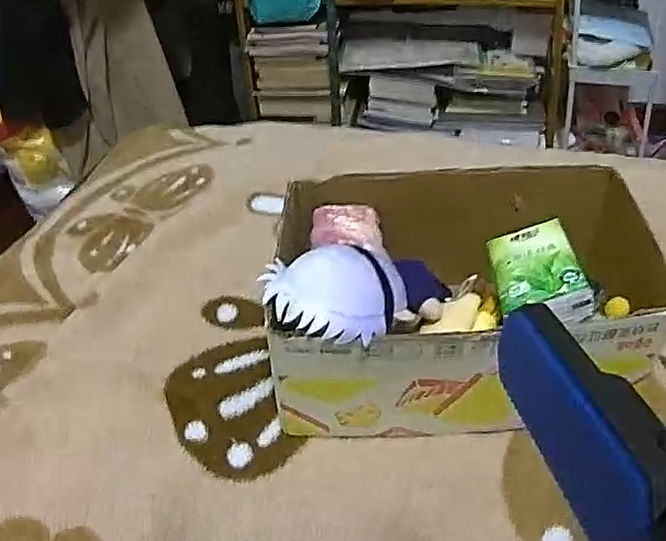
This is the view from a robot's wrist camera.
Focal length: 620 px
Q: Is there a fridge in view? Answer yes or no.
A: no
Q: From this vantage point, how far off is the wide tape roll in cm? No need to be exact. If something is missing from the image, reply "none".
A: none
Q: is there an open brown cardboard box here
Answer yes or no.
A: yes
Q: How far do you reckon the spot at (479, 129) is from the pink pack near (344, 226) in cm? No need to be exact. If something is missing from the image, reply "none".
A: around 97 cm
